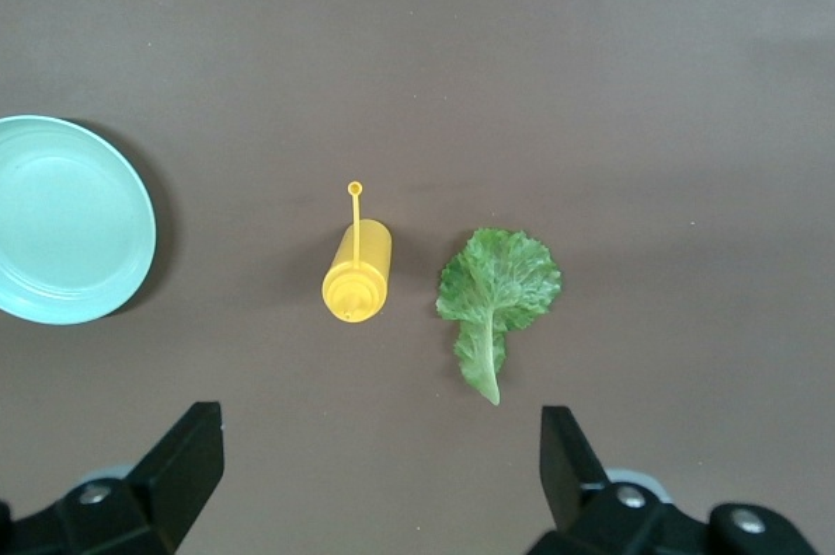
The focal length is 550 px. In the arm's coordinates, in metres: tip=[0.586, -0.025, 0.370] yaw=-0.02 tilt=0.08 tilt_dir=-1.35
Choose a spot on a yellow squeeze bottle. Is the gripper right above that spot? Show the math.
Yellow squeeze bottle: pixel (355, 282)
Going straight down, the gripper lands at: (400, 208)
Gap right in the picture ≈ -0.031 m
Gap up in the picture ≈ -0.027 m
Picture right, in the arm's axes = (cos(yaw), sin(yaw)) = (cos(-0.02), sin(-0.02)) = (1.000, -0.020)
Picture up, in the arm's axes = (-sin(yaw), cos(yaw)) = (0.020, 1.000)
Move = gap right × picture right + gap up × picture up = -0.031 × (1.000, -0.020) + (-0.027) × (0.020, 1.000) = (-0.032, -0.026) m
Target = tip + move = (0.586, -0.025) + (-0.032, -0.026) = (0.554, -0.051) m
Distance to move = √((-0.032)² + (-0.026)²) = 0.041 m
Lined up (within 0.02 m)? 0.041 ≥ 0.02, so no
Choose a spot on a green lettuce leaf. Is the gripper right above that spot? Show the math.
Green lettuce leaf: pixel (501, 282)
Going straight down, the gripper lands at: (400, 208)
Gap right in the picture ≈ 0.096 m
Gap up in the picture ≈ -0.072 m
Picture right, in the arm's axes = (cos(yaw), sin(yaw)) = (cos(-0.02), sin(-0.02)) = (1.000, -0.020)
Picture up, in the arm's axes = (-sin(yaw), cos(yaw)) = (0.020, 1.000)
Move = gap right × picture right + gap up × picture up = 0.096 × (1.000, -0.020) + (-0.072) × (0.020, 1.000) = (0.095, -0.074) m
Target = tip + move = (0.586, -0.025) + (0.095, -0.074) = (0.681, -0.099) m
Distance to move = √(0.095² + (-0.074)²) = 0.120 m
Lined up (within 0.02 m)? 0.120 ≥ 0.02, so no
